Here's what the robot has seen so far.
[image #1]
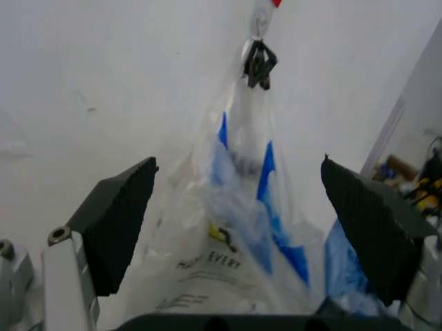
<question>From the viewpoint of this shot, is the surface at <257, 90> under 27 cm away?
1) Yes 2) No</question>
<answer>2</answer>
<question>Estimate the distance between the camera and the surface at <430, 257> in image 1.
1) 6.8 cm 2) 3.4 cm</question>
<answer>1</answer>
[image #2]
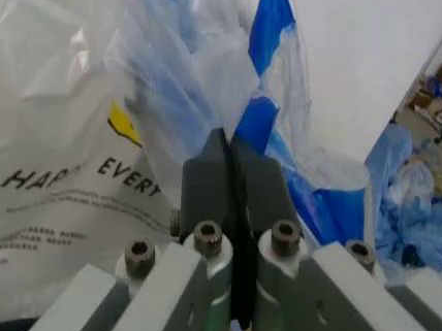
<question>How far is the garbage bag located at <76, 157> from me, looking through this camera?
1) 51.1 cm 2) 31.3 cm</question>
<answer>2</answer>
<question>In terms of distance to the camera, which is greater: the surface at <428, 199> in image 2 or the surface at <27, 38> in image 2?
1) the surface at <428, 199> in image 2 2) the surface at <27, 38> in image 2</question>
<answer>1</answer>
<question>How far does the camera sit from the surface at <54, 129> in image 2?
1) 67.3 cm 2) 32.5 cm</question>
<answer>2</answer>
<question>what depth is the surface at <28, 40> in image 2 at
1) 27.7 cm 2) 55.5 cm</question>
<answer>1</answer>
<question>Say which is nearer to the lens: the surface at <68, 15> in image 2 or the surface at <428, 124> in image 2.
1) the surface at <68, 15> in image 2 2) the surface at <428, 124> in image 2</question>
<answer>1</answer>
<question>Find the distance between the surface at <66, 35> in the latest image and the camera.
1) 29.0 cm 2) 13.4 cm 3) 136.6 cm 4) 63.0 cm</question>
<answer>1</answer>
